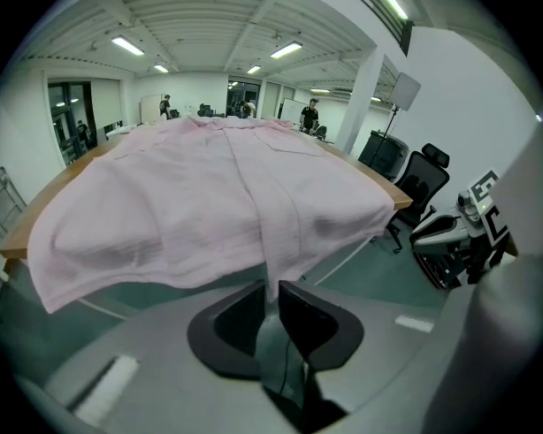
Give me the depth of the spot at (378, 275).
1067 millimeters

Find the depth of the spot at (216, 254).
96 millimeters

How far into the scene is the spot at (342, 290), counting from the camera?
947 millimeters

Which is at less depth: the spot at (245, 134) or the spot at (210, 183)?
the spot at (210, 183)

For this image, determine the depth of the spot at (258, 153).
223 millimeters

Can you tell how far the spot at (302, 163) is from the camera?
222 millimeters

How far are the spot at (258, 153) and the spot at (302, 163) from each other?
79 millimeters

